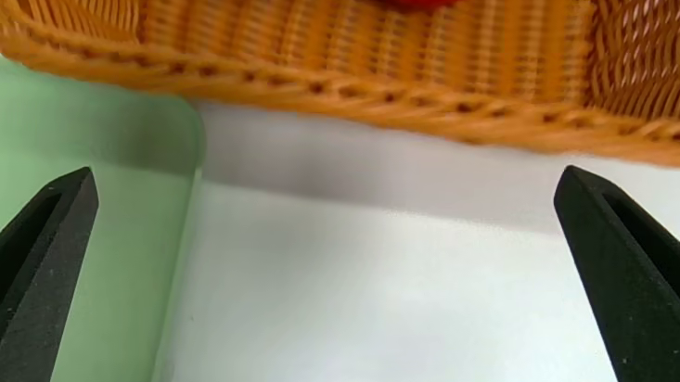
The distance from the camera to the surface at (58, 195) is 10.9 cm.
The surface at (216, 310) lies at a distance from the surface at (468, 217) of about 12.9 cm.
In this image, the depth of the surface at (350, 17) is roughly 30.4 cm.
